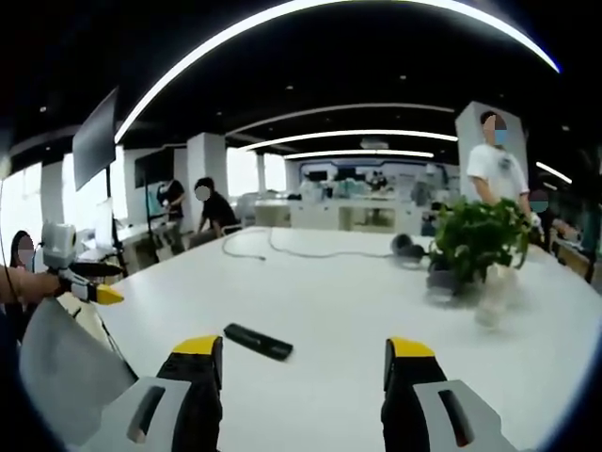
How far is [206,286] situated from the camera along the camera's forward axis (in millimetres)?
570

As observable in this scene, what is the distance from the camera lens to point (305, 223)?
299.5cm

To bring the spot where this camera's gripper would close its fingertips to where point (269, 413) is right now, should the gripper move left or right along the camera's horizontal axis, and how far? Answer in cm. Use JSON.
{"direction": "left", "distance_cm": 5.6}

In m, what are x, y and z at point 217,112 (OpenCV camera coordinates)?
(-1.461, -2.300, 2.687)

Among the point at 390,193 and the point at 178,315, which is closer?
the point at 178,315

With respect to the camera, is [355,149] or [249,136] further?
[355,149]

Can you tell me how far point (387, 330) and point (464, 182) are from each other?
3513mm

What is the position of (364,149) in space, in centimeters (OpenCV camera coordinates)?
(180.2, -272.1, 503.1)

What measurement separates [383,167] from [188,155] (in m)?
5.120

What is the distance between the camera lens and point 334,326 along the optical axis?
39.1 cm

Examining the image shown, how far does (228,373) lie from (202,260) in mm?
641

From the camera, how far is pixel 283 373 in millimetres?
276

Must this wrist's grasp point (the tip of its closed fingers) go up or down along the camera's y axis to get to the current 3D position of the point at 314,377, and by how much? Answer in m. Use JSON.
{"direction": "down", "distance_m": 0.157}

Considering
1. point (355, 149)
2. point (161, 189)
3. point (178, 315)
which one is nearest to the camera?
point (178, 315)

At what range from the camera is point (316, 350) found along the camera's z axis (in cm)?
32.6

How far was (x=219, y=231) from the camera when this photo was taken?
219.6cm

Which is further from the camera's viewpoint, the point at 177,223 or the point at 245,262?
the point at 177,223

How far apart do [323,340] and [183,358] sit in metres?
0.323

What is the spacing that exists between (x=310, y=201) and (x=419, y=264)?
261.9cm

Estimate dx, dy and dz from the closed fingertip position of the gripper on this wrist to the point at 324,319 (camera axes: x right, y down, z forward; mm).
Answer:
(38, 111, 288)

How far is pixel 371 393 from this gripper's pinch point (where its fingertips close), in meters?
0.212

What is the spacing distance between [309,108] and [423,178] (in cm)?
397.0

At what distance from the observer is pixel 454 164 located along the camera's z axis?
4342 mm

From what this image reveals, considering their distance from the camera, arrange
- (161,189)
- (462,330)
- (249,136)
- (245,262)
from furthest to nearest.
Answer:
1. (249,136)
2. (161,189)
3. (245,262)
4. (462,330)

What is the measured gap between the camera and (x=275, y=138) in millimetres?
4785

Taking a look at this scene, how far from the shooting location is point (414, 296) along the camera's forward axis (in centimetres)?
46.5

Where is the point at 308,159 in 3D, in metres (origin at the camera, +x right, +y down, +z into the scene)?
(0.190, -2.459, 5.413)
